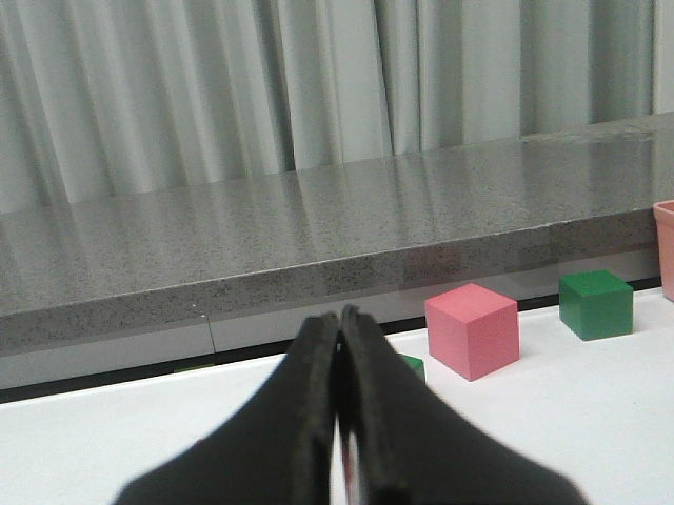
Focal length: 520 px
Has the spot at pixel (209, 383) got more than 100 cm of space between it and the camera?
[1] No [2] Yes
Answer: [1]
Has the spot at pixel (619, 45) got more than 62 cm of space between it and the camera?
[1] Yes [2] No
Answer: [1]
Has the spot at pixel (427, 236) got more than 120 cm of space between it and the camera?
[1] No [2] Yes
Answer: [1]
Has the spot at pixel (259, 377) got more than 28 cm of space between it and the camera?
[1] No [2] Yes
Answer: [2]
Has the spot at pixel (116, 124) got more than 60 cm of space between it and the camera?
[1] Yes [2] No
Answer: [1]
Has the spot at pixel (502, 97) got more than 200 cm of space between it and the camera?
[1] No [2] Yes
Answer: [1]
